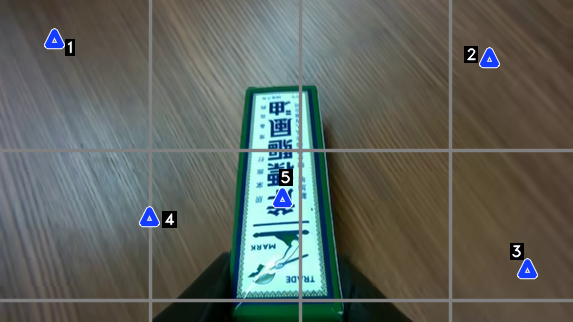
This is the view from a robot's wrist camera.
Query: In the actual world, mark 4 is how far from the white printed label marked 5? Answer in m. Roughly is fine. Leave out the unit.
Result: 0.10
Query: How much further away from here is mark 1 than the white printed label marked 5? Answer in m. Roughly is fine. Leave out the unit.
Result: 0.10
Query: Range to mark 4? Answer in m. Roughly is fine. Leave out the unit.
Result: 0.16
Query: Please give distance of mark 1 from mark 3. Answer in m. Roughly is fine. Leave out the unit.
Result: 0.29
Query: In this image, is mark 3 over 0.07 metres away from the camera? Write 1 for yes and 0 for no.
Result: 1
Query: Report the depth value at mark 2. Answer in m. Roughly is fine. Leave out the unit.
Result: 0.14
